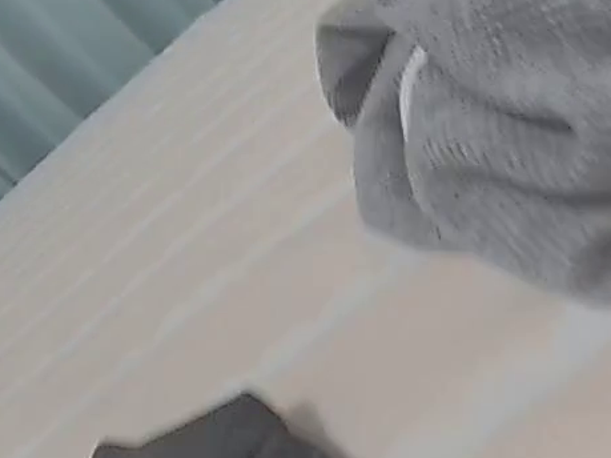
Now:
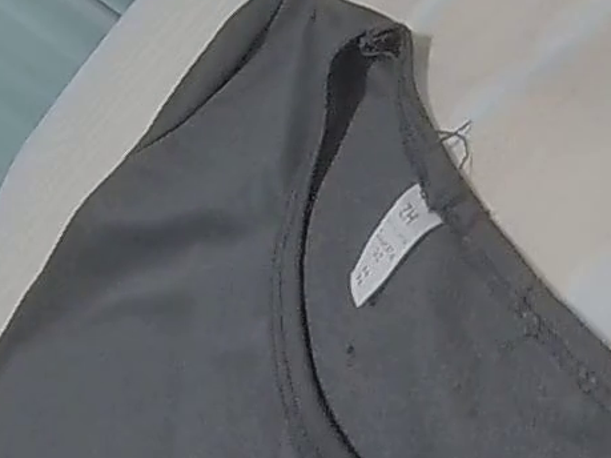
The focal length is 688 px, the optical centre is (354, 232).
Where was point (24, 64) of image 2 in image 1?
out of view
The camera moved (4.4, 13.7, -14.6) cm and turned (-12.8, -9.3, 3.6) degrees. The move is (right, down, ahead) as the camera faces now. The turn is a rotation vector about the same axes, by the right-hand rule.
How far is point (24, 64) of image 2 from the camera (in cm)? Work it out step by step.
In image 1: out of view, so can't triangulate
Depth ≈ 169.8 cm
